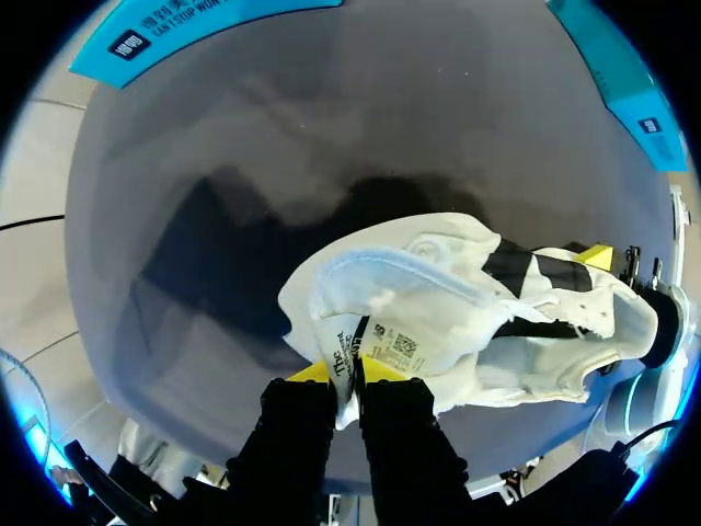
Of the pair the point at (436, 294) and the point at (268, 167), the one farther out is the point at (268, 167).
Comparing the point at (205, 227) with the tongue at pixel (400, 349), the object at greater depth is the point at (205, 227).
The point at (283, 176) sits 15.8 cm from the camera.
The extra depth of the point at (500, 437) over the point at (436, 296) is 9.4 cm.
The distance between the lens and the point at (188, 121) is 15.0 cm.
